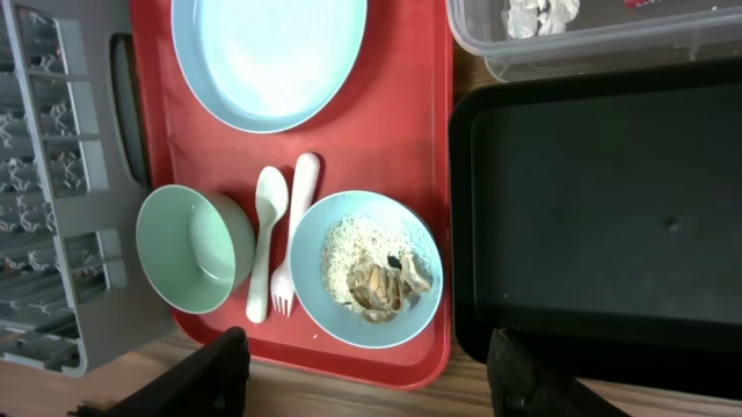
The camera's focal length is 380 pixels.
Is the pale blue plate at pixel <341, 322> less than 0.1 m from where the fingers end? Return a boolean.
False

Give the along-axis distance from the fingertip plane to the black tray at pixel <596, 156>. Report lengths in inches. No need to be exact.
7 in.

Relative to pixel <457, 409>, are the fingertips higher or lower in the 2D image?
Higher.

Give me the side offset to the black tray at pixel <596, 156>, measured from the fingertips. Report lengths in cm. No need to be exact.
15 cm right.

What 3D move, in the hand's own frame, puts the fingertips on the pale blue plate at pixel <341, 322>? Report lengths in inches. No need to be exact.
1 in left; 5 in down; 7 in forward.

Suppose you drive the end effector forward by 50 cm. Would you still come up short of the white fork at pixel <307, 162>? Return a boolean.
False

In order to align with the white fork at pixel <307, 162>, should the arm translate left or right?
Left.

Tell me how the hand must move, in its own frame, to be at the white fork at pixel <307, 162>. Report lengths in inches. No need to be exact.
2 in left; 1 in down; 9 in forward.

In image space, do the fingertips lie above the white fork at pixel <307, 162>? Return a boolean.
False.

